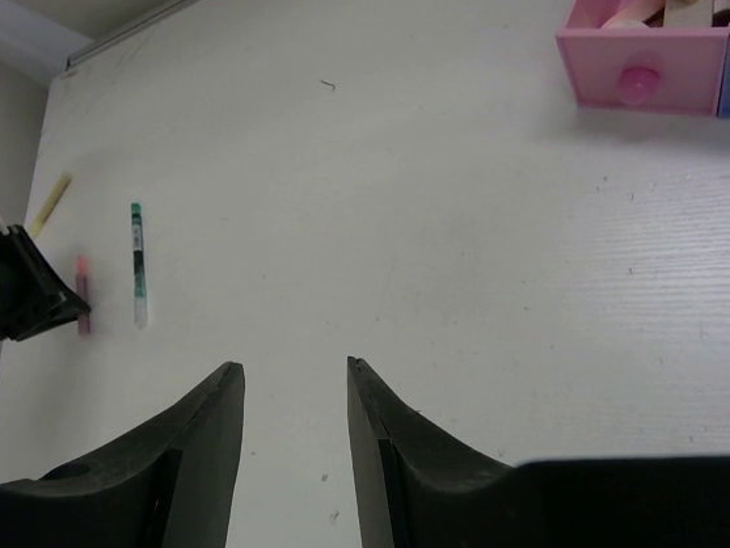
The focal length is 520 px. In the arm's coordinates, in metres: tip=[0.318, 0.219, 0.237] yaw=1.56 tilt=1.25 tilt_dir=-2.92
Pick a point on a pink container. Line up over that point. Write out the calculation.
Pink container: at (658, 70)
Going straight down, the gripper lands at: (504, 419)
Offset right in the picture ≈ 0.112 m
Offset up in the picture ≈ 0.165 m
Picture right, in the arm's axes = (cos(yaw), sin(yaw)) = (cos(1.56), sin(1.56)) = (0.011, 1.000)
Picture up, in the arm's axes = (-sin(yaw), cos(yaw)) = (-1.000, 0.011)
Move = offset right × picture right + offset up × picture up = 0.112 × (0.011, 1.000) + 0.165 × (-1.000, 0.011) = (-0.164, 0.114) m
Goal = tip + move = (0.318, 0.219) + (-0.164, 0.114) = (0.154, 0.333) m
Length of the move = √((-0.164)² + 0.114²) = 0.200 m
Already lined up (within 0.02 m)? 0.200 ≥ 0.02, so no
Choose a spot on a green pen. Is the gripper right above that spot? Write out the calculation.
Green pen: at (140, 286)
Going straight down, the gripper lands at: (504, 419)
Offset right in the picture ≈ -0.350 m
Offset up in the picture ≈ 0.154 m
Picture right, in the arm's axes = (cos(yaw), sin(yaw)) = (cos(1.56), sin(1.56)) = (0.011, 1.000)
Picture up, in the arm's axes = (-sin(yaw), cos(yaw)) = (-1.000, 0.011)
Move = offset right × picture right + offset up × picture up = -0.350 × (0.011, 1.000) + 0.154 × (-1.000, 0.011) = (-0.158, -0.348) m
Goal = tip + move = (0.318, 0.219) + (-0.158, -0.348) = (0.160, -0.129) m
Length of the move = √((-0.158)² + (-0.348)²) = 0.382 m
Lined up (within 0.02 m)? 0.382 ≥ 0.02, so no
